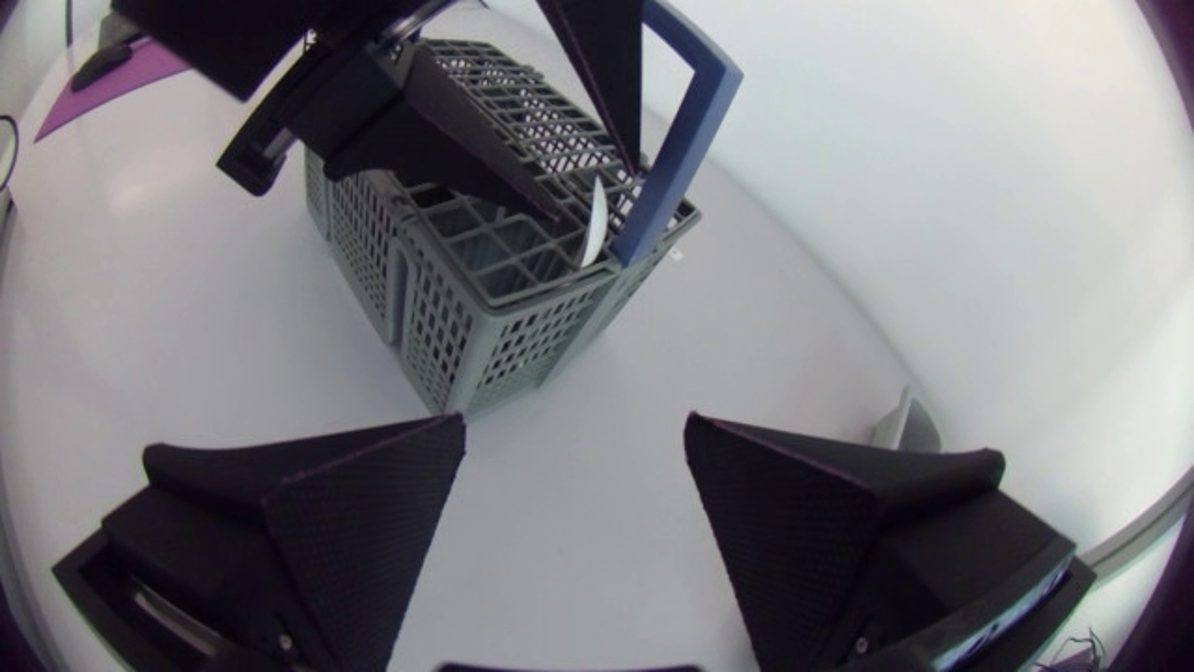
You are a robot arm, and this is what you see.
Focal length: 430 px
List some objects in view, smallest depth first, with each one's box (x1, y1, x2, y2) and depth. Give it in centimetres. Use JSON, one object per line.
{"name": "gray plastic object", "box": [614, 0, 743, 267], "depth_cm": 11.9}
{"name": "gray plastic object", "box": [306, 39, 700, 416], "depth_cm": 13.8}
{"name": "gray plastic object", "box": [871, 386, 942, 454], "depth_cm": 36.3}

